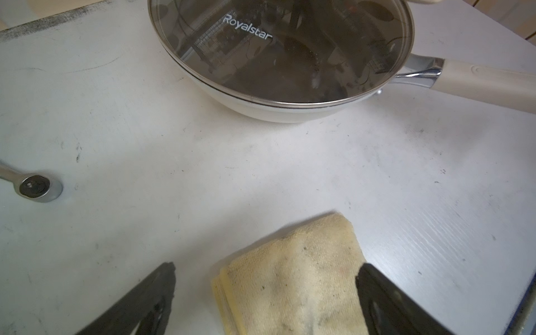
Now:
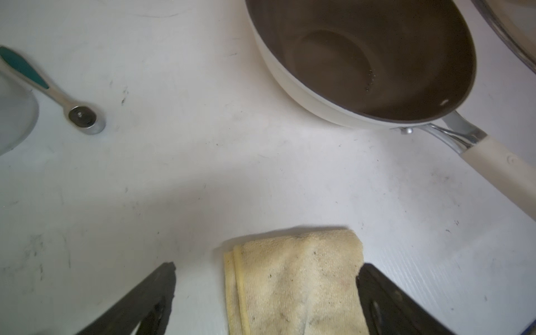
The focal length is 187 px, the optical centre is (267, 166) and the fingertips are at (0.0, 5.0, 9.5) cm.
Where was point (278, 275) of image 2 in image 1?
[271, 284]
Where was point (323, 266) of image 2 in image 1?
[318, 258]
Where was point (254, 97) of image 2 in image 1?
[210, 112]
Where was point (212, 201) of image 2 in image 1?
[189, 228]
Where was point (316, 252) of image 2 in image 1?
[306, 247]
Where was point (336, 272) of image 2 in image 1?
[332, 260]
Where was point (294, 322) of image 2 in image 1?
[297, 329]
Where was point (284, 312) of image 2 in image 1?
[285, 321]
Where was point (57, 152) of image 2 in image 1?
[16, 230]
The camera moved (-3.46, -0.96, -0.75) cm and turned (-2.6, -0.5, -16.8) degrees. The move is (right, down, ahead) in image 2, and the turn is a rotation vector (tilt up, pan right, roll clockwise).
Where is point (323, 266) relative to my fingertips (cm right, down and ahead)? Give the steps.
Match in image 1: (318, 258)
Lens distortion: small
Corrected for the turn = (318, 258) rotated by (2.6, 0.5, 16.8) degrees = (292, 259)
Parallax in x = 292 - 323 = -31 px
Pixels from centre = 292 - 267 = 25 px
Depth = (focal length · move right - pixels from centre · move ahead) / parallax = (187 · (-3.46) - 25 · (-0.75)) / (-31) = (-647.02 - (-18.75)) / (-31) = -628.27 / (-31) = 20.3 cm
Right of the camera ≈ 6.2 cm
Down from the camera ≈ 10.2 cm
From the fingertips = (right, down, depth) - fingertips = (6.2, 10.2, 20.3) - (0.0, 5.0, 9.5) = (6.2, 5.2, 10.8) cm
Between the fingers? no
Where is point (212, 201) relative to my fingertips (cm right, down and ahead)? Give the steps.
Match in image 1: (189, 228)
Lens distortion: small
Corrected for the turn = (189, 228) rotated by (2.6, 0.5, 16.8) degrees = (179, 194)
Parallax in x = 179 - 212 = -33 px
Pixels from centre = 179 - 267 = -88 px
Depth = (focal length · move right - pixels from centre · move ahead) / parallax = (187 · (-3.46) - (-88) · (-0.75)) / (-33) = (-647.02 - 66) / (-33) = -713.02 / (-33) = 21.6 cm
Right of the camera ≈ -6.4 cm
Down from the camera ≈ 3.8 cm
From the fingertips = (right, down, depth) - fingertips = (-6.4, 3.8, 21.6) - (0.0, 5.0, 9.5) = (-6.4, -1.2, 12.1) cm
Between the fingers? no
